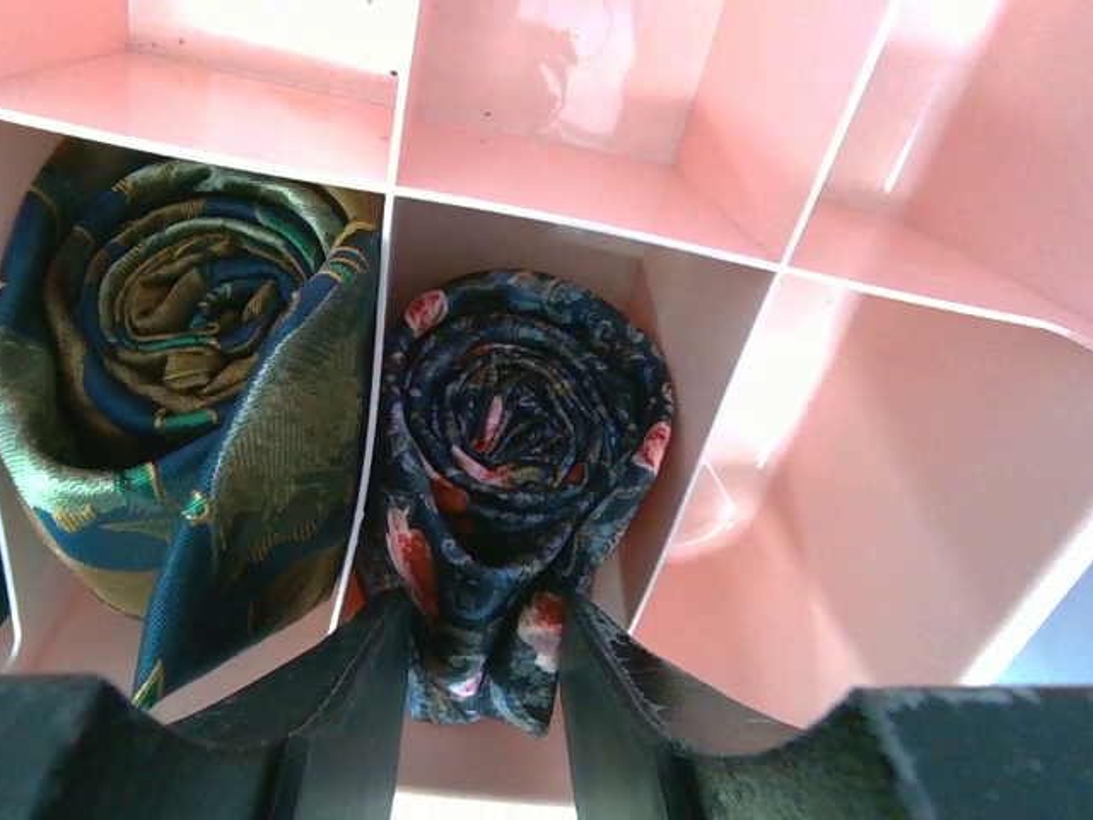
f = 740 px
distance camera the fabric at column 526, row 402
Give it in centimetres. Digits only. 15
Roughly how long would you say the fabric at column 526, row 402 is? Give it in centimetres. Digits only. 9
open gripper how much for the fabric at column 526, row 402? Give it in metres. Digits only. 0.05
